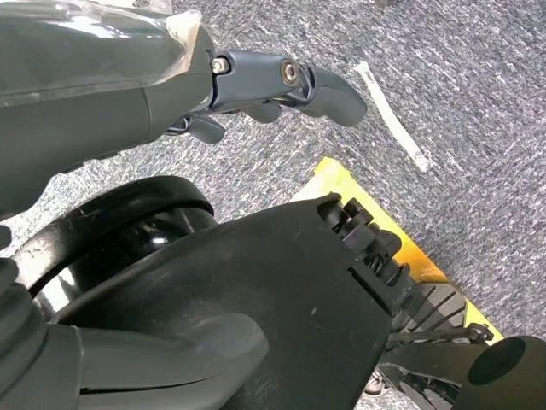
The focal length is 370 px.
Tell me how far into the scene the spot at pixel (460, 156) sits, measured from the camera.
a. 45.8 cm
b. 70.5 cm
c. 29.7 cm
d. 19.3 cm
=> c
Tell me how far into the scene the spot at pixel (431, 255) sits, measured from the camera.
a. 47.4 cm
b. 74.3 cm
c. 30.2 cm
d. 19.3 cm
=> c
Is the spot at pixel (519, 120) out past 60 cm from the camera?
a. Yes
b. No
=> b
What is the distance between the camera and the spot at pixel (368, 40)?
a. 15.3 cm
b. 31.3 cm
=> b
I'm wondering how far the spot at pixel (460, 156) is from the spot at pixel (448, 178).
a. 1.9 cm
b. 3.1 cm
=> a
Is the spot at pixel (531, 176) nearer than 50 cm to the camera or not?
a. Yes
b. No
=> a
